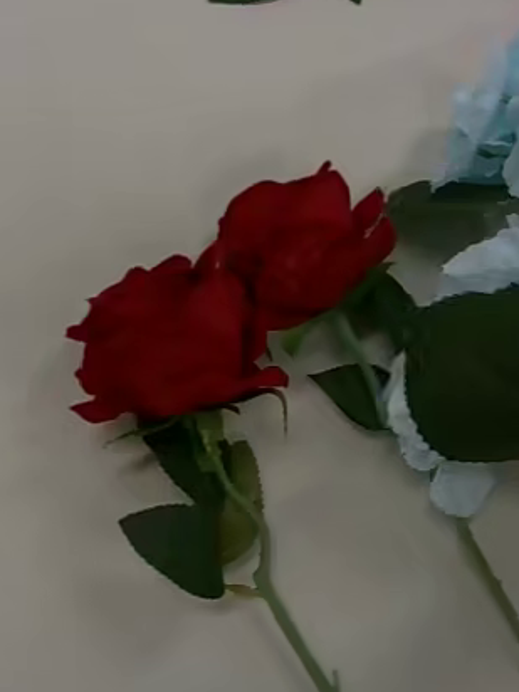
I need to know which of the point at (308, 366) and the point at (173, 383) is farther from the camera. Answer: The point at (308, 366)
how far behind the point at (178, 360), depth-wise, is the point at (73, 293)? Answer: 2.2in
For the log: distance between the point at (170, 659) and the point at (508, 62)? Answer: 13.9in
camera to the point at (170, 659) distance pls Answer: 10.7in
Distance from camera to the point at (508, 62): does it exceed 28in? Answer: No
Range to the point at (284, 133)? Answer: 14.8in
